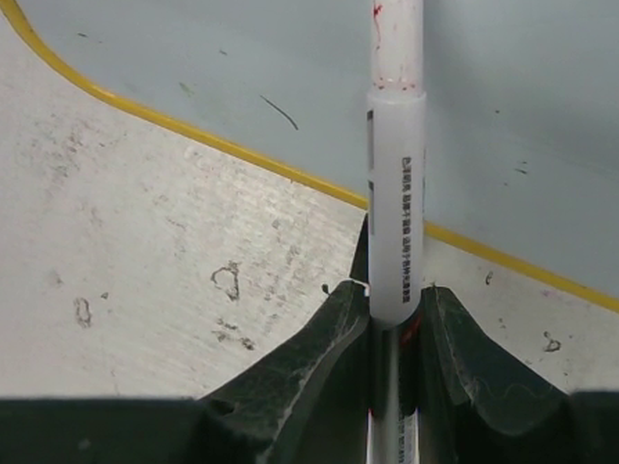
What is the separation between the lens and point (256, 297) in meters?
0.223

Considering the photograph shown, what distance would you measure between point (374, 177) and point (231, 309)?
0.435ft

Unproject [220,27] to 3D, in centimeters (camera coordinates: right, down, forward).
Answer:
(-1.9, -4.6, 13.8)

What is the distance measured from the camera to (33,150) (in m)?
0.233

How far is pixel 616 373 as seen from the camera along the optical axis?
19.6 cm

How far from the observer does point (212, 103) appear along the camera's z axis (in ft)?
0.538

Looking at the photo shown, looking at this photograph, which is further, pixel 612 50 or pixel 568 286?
pixel 568 286

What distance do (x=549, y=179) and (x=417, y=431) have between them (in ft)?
0.206

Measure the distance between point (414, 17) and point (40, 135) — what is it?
0.581 feet

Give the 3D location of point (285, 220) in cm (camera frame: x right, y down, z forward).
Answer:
(-0.7, -0.4, 21.5)

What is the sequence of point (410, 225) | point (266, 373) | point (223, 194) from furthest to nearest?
point (223, 194) → point (410, 225) → point (266, 373)

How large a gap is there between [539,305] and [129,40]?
0.491 ft

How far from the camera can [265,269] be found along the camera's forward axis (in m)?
0.220

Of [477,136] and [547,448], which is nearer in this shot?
[547,448]

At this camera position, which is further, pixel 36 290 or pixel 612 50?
pixel 36 290

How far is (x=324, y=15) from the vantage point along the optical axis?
116mm

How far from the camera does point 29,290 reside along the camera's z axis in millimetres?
246

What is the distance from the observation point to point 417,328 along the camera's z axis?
0.118 m

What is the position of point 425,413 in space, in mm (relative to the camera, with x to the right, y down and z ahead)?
(21, 32, 106)

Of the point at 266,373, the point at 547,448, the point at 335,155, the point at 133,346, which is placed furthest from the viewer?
the point at 133,346

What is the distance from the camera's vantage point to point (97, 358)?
0.245 meters

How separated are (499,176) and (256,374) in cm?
7.9

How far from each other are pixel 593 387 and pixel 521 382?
0.144 meters
